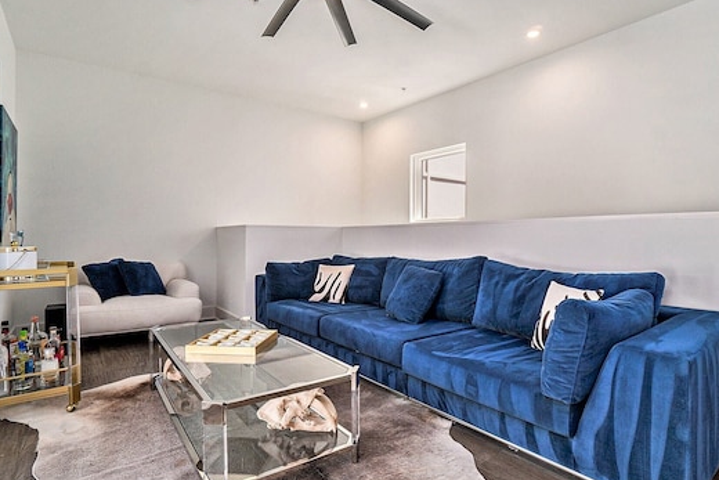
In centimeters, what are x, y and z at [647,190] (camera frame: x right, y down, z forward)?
(225, -39, 315)

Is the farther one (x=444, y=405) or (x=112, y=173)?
(x=112, y=173)

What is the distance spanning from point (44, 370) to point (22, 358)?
13 cm

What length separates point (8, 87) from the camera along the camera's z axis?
3866 millimetres

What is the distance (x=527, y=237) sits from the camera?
313 centimetres

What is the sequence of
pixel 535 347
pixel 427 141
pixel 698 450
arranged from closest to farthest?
1. pixel 698 450
2. pixel 535 347
3. pixel 427 141

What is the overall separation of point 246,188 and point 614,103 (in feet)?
13.4

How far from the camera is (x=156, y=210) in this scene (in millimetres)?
4893

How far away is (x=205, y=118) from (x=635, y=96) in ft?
14.6

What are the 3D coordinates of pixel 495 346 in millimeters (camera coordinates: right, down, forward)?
(761, 591, 2305)

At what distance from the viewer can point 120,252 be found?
4.70 metres

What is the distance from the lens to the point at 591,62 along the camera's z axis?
3480 mm

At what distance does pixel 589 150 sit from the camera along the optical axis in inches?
139

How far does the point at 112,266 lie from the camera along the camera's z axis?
4396mm

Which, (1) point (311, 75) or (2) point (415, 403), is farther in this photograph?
(1) point (311, 75)

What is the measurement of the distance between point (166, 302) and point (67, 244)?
48.4 inches

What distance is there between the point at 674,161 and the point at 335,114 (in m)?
4.14

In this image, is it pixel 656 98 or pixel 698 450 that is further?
pixel 656 98

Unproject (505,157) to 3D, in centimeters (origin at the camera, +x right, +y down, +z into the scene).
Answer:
(149, -84, 421)

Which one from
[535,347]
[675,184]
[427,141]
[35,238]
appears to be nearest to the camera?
[535,347]

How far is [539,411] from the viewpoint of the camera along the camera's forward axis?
174 cm

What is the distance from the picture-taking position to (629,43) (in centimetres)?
322

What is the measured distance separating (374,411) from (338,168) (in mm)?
4199
